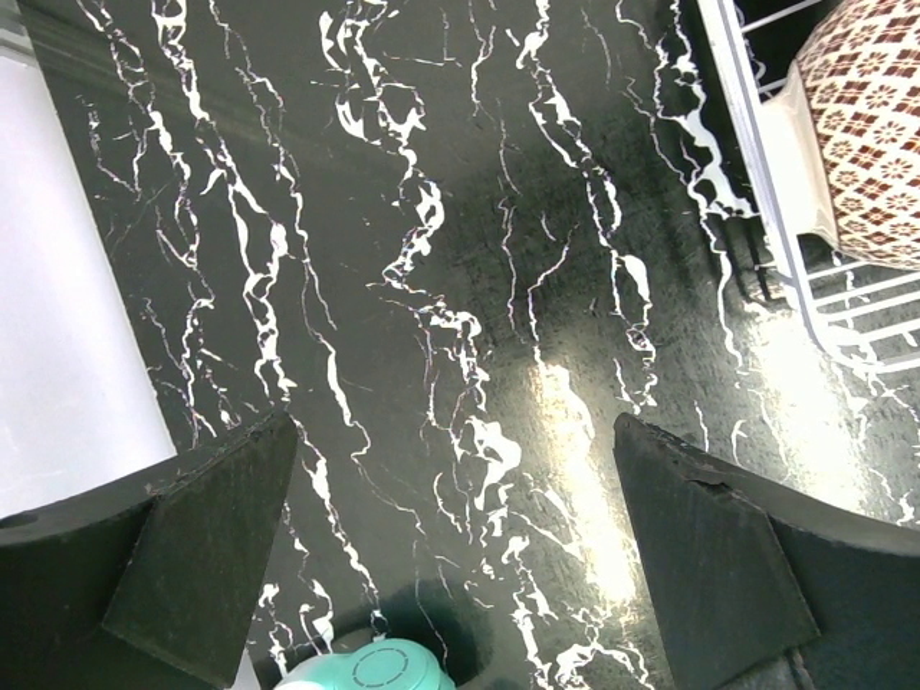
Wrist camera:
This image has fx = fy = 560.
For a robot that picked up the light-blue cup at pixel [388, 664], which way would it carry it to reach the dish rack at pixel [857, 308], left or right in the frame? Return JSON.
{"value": "right"}
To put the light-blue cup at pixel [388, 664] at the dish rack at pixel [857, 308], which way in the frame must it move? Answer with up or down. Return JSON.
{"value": "up"}
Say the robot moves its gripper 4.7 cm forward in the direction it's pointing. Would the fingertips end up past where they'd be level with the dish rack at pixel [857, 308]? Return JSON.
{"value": false}
